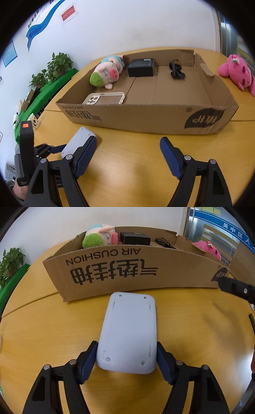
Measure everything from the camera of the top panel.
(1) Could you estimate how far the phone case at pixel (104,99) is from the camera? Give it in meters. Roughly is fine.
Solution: about 0.32 m
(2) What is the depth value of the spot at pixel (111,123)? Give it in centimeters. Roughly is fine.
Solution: about 21 cm
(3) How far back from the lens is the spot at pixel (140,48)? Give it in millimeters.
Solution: about 771 mm
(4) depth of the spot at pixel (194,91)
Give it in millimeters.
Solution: about 237 mm
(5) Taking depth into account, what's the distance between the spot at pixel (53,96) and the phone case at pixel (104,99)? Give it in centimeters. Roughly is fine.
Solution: about 97 cm
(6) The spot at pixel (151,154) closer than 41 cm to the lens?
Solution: yep
